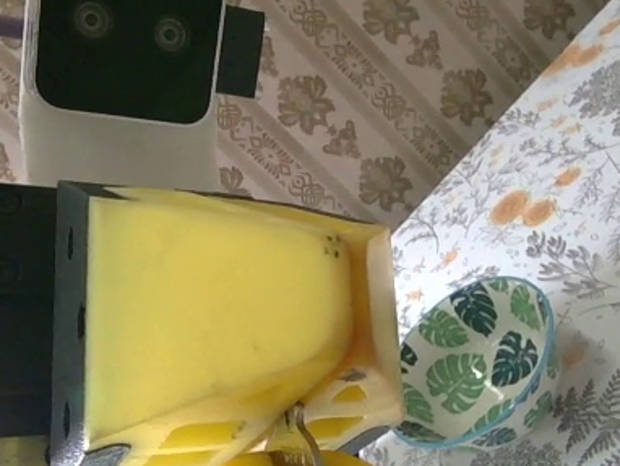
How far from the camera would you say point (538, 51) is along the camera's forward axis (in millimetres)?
778

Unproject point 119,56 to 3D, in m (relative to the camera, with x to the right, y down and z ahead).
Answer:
(-0.044, -0.040, 0.144)

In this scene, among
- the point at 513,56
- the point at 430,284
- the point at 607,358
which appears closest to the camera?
the point at 607,358

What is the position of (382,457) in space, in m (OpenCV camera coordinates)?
(0.053, 0.164, 0.463)

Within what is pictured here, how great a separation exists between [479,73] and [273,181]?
278 mm

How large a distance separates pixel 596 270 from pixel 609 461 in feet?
0.475

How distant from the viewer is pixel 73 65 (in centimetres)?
14.0

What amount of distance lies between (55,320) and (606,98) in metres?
0.567

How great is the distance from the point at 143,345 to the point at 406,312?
50.9 centimetres

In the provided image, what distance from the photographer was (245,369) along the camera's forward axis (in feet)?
0.243

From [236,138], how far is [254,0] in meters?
0.150

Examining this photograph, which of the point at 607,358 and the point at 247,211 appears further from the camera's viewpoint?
the point at 607,358

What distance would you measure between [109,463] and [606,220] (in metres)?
0.445

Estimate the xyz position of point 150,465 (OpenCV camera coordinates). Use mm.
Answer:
(-23, 34, 90)

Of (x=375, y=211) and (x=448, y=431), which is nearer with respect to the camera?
(x=448, y=431)

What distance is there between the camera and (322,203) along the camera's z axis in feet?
2.500

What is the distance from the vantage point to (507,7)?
75.8cm

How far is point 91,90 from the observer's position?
0.468 feet

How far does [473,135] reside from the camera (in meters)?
0.784

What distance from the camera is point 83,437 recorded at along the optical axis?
8.0 cm

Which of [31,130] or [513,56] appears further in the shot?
[513,56]

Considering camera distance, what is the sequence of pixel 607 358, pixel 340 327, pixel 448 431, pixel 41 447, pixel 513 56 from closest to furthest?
1. pixel 340 327
2. pixel 41 447
3. pixel 607 358
4. pixel 448 431
5. pixel 513 56

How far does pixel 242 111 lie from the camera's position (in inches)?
28.21
